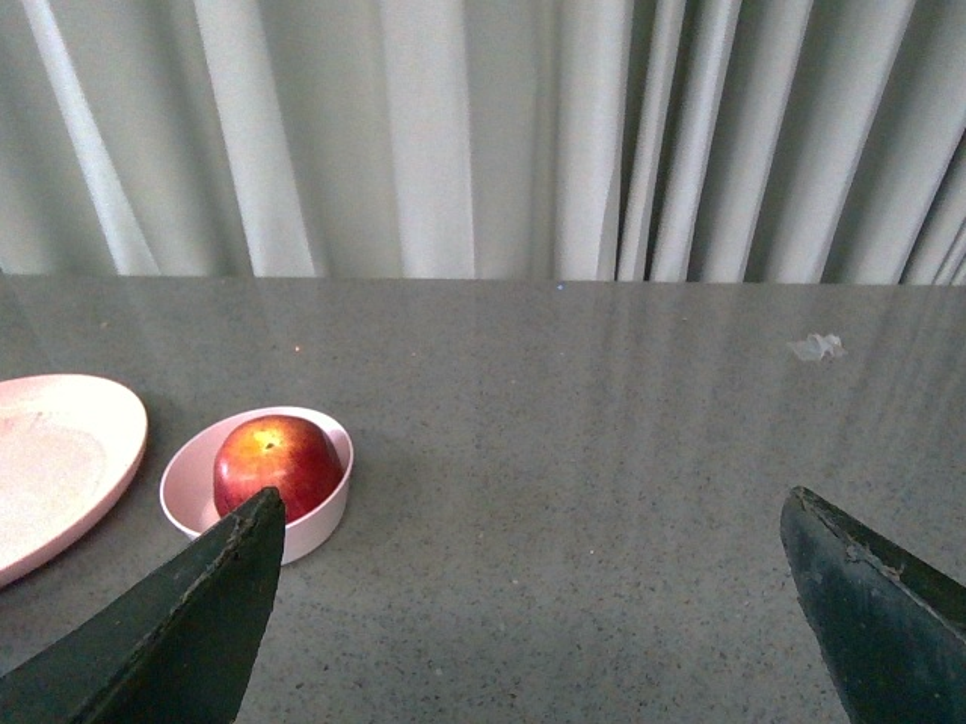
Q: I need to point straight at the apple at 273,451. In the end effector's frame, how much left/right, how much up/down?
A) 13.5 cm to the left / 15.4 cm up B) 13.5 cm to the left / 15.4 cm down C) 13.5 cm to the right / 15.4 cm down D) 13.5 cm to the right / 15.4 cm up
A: B
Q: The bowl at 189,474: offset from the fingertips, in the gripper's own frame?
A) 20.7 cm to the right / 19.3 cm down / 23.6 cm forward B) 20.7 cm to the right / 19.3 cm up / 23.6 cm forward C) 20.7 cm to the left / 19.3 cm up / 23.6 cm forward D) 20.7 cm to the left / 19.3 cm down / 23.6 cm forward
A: D
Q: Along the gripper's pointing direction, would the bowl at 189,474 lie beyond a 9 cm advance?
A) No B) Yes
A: B
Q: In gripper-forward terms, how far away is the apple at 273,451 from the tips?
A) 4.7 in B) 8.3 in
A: B
